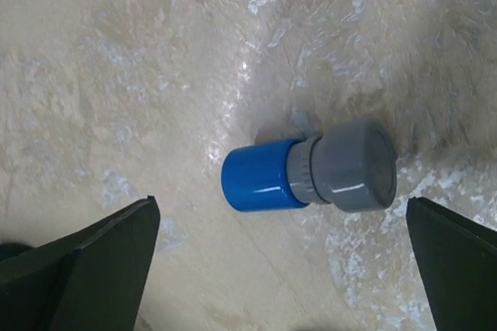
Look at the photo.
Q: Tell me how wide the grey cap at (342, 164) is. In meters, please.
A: 0.04m
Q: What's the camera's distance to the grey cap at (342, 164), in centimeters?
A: 15cm
